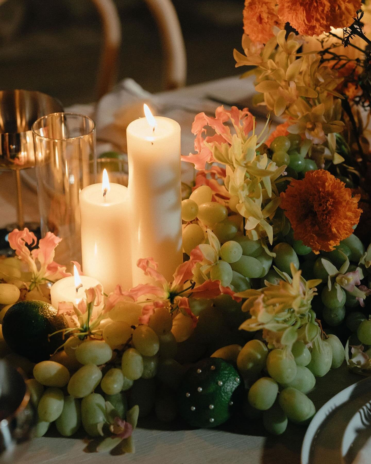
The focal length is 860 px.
**How long would the green grape seen at (69,417) be if I held it up to a ruler? Roughly is fine.**
3 cm.

**What's the range from the camera to the orange marigold flower seen at (320,210)? Roughly is fine.**
71 cm.

**Planning a pinch grasp on the orange marigold flower seen at (320,210): how wide is it? Roughly is fine.**
6 cm.

**Let's figure out how wide the lime seen at (210,393) is. Roughly is fine.**
5 cm.

**how far is the lime seen at (210,393) from the bunch of green grapes seen at (108,373) in real life
Roughly is fine.**
8 cm.

